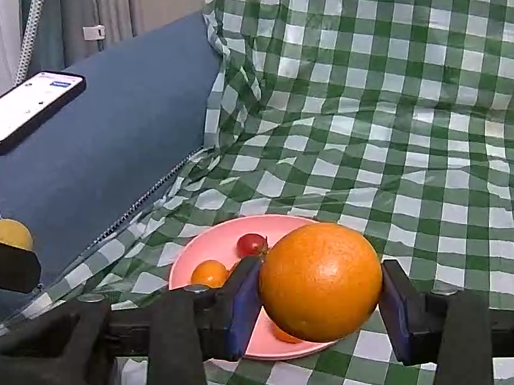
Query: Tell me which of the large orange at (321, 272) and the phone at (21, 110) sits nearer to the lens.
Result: The large orange
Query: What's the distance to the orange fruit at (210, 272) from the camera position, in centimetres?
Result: 45.4 centimetres
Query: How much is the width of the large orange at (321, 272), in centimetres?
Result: 3.3 centimetres
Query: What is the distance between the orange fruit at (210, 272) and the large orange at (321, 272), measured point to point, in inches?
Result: 14.1 inches
